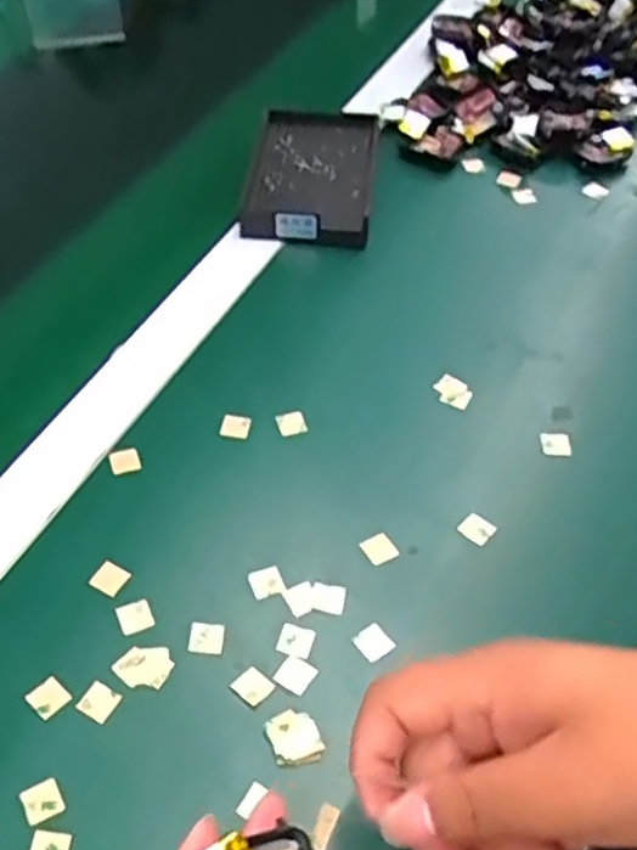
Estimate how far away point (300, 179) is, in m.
0.579
